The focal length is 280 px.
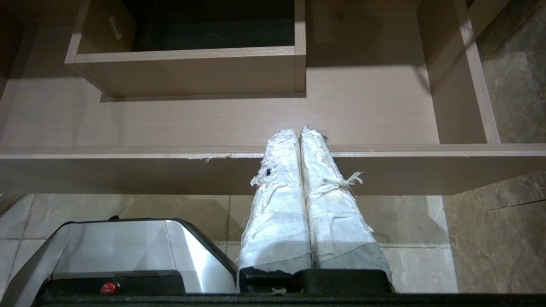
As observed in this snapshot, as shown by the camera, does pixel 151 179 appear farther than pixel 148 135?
No

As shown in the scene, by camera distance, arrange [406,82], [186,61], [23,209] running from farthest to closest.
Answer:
1. [23,209]
2. [406,82]
3. [186,61]

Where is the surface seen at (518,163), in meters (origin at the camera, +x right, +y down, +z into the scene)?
(0.285, 0.010, 0.314)

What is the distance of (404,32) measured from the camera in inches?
22.77

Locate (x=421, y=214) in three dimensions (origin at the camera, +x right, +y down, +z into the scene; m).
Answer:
(0.376, 0.152, 0.692)

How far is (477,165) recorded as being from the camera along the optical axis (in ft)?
1.07

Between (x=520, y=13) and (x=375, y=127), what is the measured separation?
0.999ft

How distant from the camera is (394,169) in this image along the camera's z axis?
333mm

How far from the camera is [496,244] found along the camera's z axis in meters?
0.53

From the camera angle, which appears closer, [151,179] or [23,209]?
[151,179]

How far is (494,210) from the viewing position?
1.744ft

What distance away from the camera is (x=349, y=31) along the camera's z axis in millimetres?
592

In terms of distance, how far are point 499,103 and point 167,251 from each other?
67.6 centimetres

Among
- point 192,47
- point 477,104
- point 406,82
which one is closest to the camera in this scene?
point 477,104

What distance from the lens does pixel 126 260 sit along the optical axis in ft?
1.61

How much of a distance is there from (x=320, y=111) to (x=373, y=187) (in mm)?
183

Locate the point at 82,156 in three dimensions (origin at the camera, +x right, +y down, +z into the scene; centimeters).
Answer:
(-22.8, 0.2, 32.4)

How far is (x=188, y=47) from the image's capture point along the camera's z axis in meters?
0.66

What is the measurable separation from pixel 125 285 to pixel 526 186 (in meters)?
0.71

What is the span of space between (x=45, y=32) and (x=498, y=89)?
997 mm

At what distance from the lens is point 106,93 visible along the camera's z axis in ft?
1.87

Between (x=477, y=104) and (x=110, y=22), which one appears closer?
(x=477, y=104)

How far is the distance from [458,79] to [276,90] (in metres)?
0.32
